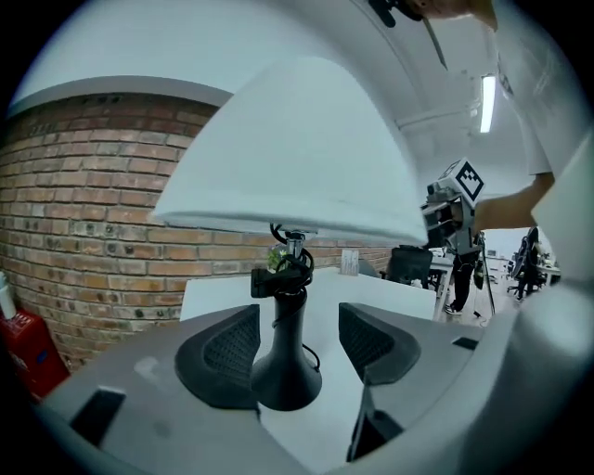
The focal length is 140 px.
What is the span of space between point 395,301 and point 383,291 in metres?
0.086

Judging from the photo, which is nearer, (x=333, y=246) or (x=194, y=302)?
(x=194, y=302)

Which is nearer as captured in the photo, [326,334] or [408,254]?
[326,334]

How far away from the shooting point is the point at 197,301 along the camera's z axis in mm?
312

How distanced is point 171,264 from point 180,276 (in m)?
0.054

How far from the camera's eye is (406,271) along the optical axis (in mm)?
1436

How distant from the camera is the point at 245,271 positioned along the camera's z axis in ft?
1.826

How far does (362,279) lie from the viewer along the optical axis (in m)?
0.661

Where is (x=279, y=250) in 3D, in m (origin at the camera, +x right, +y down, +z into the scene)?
(-0.065, 0.046, 0.458)

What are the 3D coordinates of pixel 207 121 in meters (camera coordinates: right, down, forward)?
(-0.374, -0.474, 0.410)

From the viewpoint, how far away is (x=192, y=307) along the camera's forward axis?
0.918 ft

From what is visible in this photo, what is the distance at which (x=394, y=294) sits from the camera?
1.602 ft

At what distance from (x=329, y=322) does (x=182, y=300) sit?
507mm

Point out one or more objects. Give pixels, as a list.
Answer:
- shade [297,158]

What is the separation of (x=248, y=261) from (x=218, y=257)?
122 mm

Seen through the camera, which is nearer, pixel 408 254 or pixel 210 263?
pixel 210 263

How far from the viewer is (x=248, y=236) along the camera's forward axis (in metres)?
0.561

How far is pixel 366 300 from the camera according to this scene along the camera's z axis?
17.17 inches
